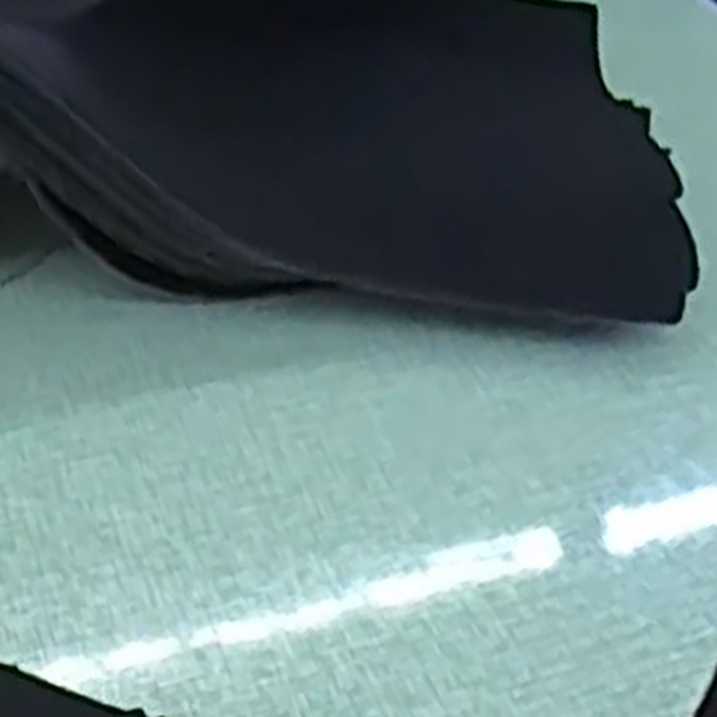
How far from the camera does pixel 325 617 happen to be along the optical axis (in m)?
0.30

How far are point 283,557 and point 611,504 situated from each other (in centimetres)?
9.2

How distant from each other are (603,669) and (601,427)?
0.279 ft

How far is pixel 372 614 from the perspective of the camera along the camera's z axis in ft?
1.01

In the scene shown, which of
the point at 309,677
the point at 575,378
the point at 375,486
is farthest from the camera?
the point at 575,378

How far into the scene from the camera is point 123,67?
412 millimetres

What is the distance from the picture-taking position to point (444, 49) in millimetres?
448

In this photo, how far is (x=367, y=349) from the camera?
1.274ft

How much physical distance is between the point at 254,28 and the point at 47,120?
101mm

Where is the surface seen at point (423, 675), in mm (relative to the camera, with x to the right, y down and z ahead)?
(15, 75, 297)

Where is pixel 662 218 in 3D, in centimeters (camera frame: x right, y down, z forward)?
(9.6, -4.4, 41.6)

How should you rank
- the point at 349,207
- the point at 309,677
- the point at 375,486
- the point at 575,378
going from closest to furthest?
the point at 309,677 < the point at 375,486 < the point at 575,378 < the point at 349,207

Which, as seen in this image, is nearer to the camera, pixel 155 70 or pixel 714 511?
pixel 714 511

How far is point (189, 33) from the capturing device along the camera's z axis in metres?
0.42

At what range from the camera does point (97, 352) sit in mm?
371

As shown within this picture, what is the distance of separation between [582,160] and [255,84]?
0.11 m

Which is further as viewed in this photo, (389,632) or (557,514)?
(557,514)

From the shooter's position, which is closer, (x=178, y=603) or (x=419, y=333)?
(x=178, y=603)

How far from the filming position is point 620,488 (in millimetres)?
351

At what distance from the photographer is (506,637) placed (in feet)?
1.01

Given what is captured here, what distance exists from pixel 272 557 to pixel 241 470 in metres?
0.03

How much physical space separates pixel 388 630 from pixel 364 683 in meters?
0.02

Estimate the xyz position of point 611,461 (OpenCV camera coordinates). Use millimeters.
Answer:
(70, 29, 359)
